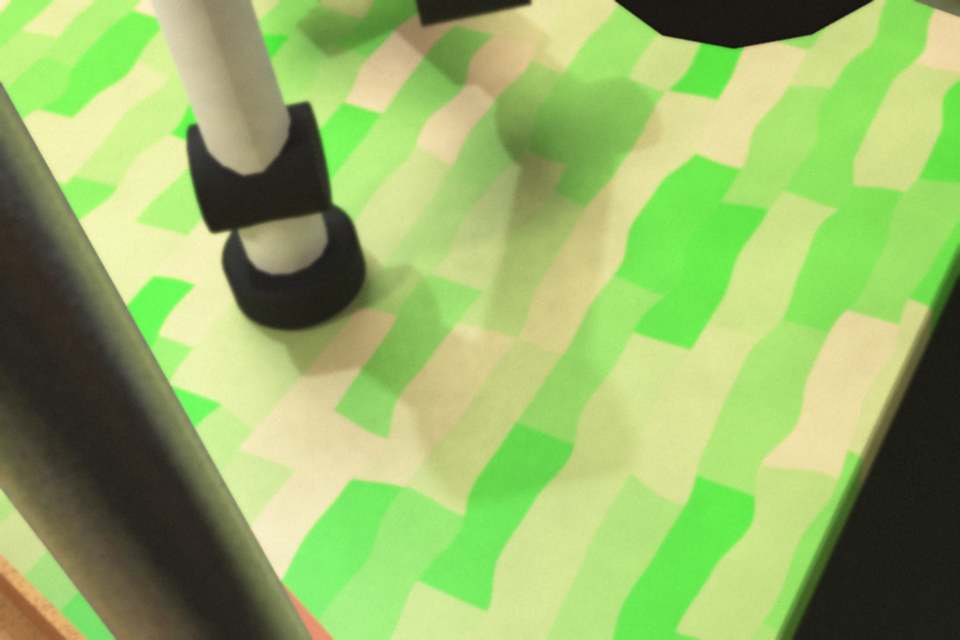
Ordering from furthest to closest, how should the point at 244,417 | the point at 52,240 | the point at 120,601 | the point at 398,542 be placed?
the point at 244,417 > the point at 398,542 > the point at 120,601 > the point at 52,240

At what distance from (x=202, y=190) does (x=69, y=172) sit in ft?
0.767

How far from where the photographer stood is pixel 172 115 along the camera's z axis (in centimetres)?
107.5

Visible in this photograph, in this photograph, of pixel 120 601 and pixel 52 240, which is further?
pixel 120 601

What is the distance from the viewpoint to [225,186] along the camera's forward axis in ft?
2.811

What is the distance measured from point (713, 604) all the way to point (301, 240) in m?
0.312

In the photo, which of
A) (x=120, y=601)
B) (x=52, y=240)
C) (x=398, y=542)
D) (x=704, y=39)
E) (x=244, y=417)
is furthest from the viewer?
(x=244, y=417)

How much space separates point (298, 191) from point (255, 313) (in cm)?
10.0

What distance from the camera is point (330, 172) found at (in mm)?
1018

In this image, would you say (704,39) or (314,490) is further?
(314,490)

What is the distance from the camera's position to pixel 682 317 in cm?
90.1

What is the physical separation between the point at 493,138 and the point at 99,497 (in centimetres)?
66.4

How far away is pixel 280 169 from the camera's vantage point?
0.855 meters

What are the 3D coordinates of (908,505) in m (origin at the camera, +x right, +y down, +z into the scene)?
(0.404, 0.175, 1.487)

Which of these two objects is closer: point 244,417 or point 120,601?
point 120,601

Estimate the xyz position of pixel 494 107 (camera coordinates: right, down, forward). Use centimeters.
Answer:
(1.0, -13.9, 103.4)

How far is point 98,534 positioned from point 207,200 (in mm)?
488

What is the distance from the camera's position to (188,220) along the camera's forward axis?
100.8 centimetres

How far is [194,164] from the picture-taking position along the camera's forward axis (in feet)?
2.809

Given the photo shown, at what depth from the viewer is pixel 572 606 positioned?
79.4 centimetres

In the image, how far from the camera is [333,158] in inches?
40.37

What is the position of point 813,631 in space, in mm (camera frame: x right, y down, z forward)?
(300, 280, 1420)

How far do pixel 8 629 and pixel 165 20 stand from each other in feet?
1.076
